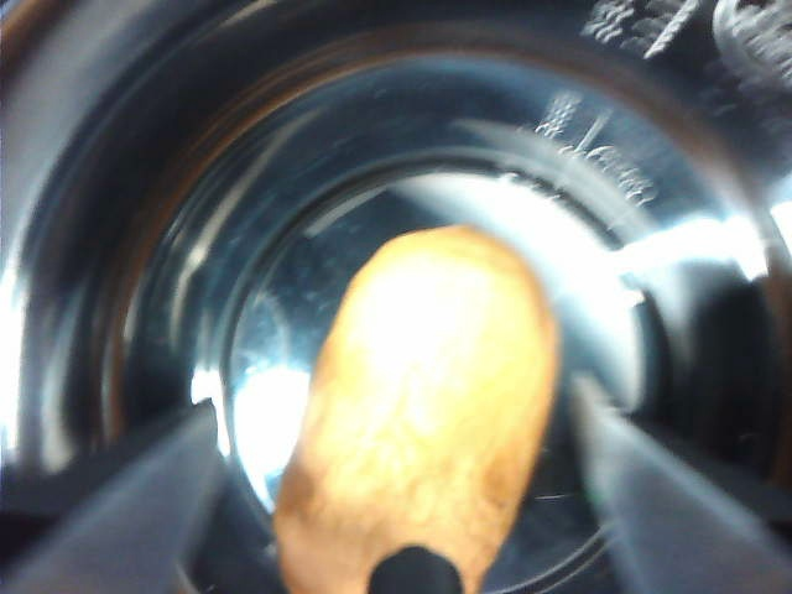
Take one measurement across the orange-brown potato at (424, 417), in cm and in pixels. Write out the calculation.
True span: about 6.1 cm
Endpoints: (384, 558), (478, 232)
Span in the image = sqrt((478 - 384)^2 + (558 - 232)^2) = 339 px
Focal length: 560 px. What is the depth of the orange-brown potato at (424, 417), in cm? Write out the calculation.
Depth = focal length * true span / span in the image = 560 * 6.1 / 339 = 10.1 cm
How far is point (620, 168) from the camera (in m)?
0.16
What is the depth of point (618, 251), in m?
0.17
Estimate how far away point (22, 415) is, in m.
0.12
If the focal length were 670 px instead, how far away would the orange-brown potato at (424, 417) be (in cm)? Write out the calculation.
Depth = focal length * true span / span in the image = 670 * 6.1 / 339 = 12.1 cm
